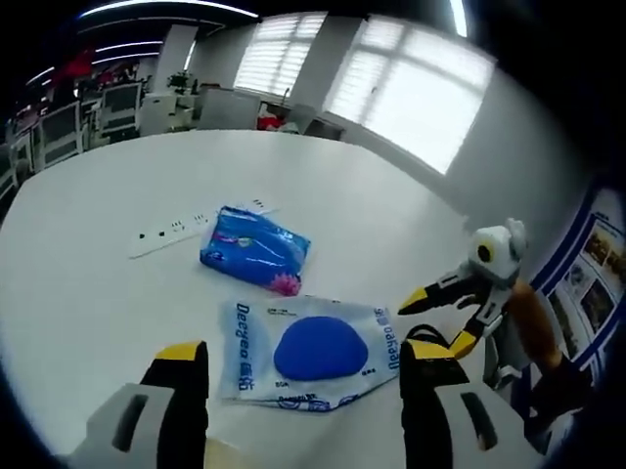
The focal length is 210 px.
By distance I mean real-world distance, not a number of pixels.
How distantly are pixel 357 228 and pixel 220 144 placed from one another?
54.0cm

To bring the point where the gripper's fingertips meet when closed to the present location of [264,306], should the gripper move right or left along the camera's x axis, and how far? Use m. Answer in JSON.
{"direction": "left", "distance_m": 0.046}

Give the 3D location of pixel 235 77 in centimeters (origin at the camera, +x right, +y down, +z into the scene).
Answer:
(-145.9, -338.4, 287.9)

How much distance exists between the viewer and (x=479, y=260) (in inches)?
7.65

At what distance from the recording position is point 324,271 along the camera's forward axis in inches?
12.69

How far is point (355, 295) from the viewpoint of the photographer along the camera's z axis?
1.001ft

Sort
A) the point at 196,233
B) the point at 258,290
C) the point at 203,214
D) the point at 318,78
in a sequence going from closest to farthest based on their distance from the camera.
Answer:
the point at 258,290 < the point at 196,233 < the point at 203,214 < the point at 318,78

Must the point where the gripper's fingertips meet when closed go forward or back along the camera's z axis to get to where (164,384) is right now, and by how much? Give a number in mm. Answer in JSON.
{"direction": "back", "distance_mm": 70}

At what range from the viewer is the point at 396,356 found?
0.715 ft

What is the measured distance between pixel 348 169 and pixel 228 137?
52.4cm

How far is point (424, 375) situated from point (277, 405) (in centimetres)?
15.1

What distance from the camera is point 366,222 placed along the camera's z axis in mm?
505

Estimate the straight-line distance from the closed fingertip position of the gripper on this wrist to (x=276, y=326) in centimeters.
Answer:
9.5

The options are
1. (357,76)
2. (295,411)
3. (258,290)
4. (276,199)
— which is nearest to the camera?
(295,411)

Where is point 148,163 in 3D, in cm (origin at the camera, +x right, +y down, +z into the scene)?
(-41.3, -21.6, 38.0)

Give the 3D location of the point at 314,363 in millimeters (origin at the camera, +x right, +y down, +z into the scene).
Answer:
(6, 121, 191)

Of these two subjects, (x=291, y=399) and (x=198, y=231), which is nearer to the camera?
(x=291, y=399)

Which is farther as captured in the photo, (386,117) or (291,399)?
(386,117)

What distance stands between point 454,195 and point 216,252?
2.199m

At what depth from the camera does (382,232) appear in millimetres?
501

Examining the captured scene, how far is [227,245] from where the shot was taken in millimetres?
247

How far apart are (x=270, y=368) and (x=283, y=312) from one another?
6.6 cm

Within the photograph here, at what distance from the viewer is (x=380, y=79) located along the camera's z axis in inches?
66.14

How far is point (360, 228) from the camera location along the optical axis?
47.1cm

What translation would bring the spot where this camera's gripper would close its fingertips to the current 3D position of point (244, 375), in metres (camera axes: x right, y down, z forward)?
(-0.057, 0.068, 0.034)

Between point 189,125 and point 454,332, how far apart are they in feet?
11.269

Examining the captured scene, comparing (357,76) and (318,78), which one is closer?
(357,76)
